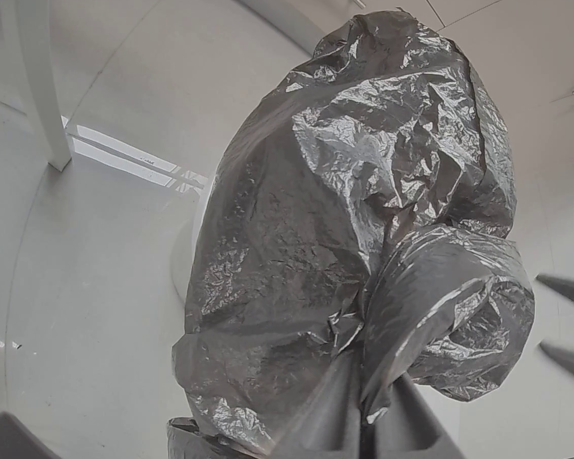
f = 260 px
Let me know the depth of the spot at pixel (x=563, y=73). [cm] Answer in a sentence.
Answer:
The photo places the spot at pixel (x=563, y=73) at a depth of 34.6cm.
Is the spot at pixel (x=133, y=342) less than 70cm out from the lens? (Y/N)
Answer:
Y
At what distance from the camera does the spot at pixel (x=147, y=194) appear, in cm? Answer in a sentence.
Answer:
In camera coordinates, the spot at pixel (x=147, y=194) has a depth of 37.9cm.
